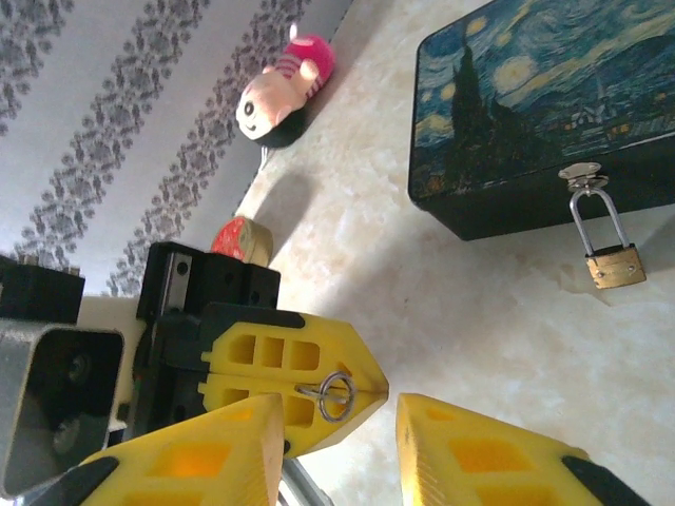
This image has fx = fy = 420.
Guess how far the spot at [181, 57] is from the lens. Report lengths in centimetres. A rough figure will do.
62 centimeters
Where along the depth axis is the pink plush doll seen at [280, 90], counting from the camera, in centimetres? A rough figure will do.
58 centimeters
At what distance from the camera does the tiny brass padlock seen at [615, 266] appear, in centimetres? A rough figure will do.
28 centimeters
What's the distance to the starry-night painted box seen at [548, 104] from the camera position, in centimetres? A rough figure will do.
28 centimeters
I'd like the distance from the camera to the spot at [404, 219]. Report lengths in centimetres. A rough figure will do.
44 centimeters
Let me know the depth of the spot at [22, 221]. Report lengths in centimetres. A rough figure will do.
57 centimeters
